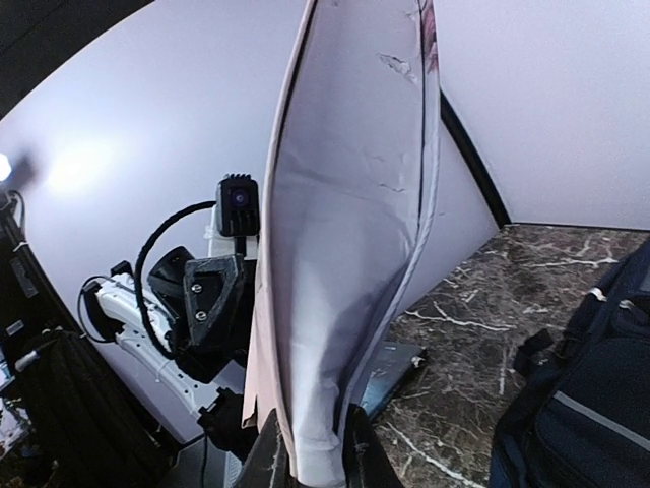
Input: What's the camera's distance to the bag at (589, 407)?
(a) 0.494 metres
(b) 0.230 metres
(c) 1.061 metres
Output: b
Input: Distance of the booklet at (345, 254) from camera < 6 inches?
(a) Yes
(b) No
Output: a
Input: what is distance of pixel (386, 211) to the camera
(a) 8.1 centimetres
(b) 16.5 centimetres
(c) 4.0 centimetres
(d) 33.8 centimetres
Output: a
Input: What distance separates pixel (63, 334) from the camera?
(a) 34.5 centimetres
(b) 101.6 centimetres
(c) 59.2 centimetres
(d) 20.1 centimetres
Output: c
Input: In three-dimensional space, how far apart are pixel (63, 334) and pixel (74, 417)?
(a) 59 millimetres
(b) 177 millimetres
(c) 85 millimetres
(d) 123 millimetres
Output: b
